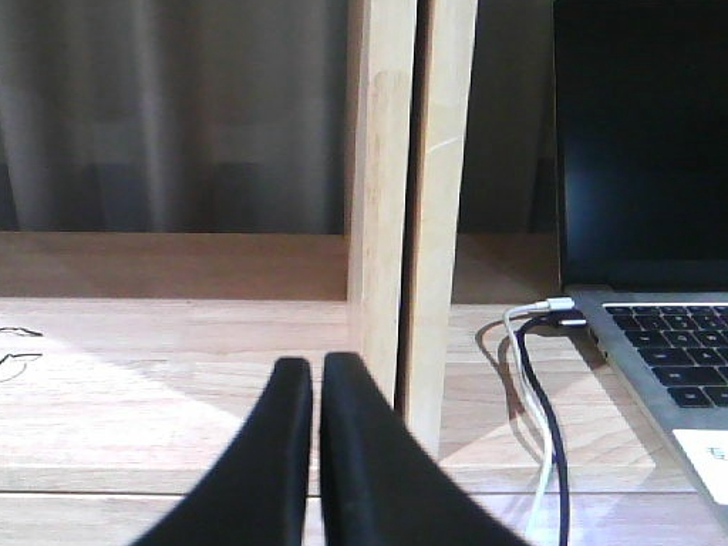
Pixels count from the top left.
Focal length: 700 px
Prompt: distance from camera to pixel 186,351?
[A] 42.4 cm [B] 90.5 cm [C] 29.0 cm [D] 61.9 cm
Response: [A] 42.4 cm

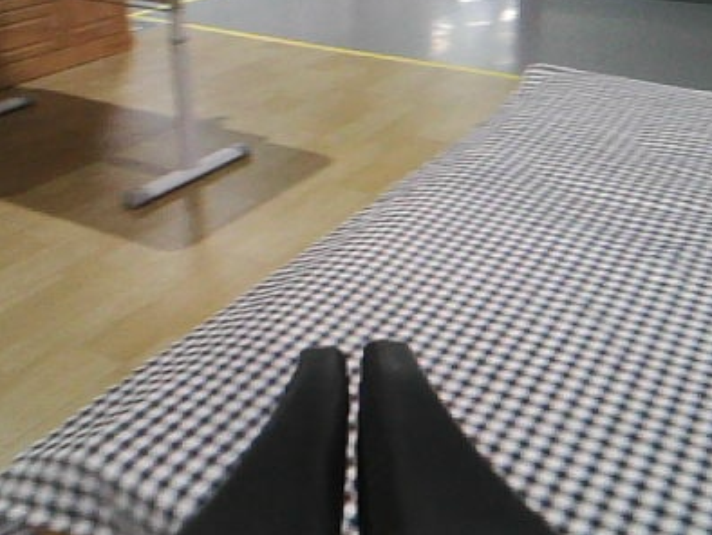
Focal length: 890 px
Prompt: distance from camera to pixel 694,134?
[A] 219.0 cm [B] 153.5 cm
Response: [B] 153.5 cm

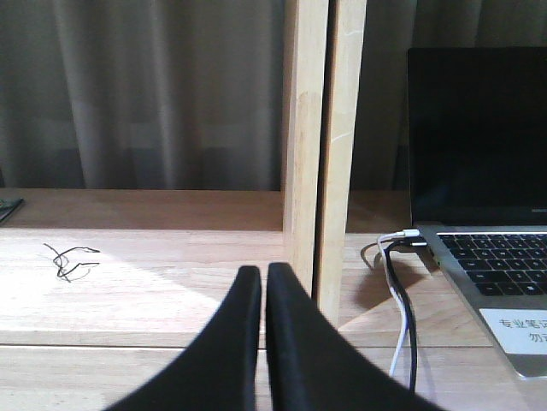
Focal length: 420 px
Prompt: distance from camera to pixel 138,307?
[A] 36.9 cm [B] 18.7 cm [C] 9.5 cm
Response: [A] 36.9 cm

